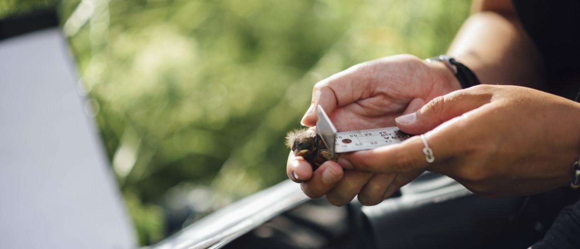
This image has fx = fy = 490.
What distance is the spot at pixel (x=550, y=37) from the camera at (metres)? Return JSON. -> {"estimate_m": 0.440}
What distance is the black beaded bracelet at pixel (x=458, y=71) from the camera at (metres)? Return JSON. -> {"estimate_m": 0.455}
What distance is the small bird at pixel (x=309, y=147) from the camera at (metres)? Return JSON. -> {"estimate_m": 0.379}
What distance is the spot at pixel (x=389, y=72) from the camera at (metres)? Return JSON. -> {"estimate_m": 0.437}
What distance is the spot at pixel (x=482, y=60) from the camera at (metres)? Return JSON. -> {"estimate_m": 0.478}
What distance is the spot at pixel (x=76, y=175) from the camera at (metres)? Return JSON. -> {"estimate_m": 0.526}
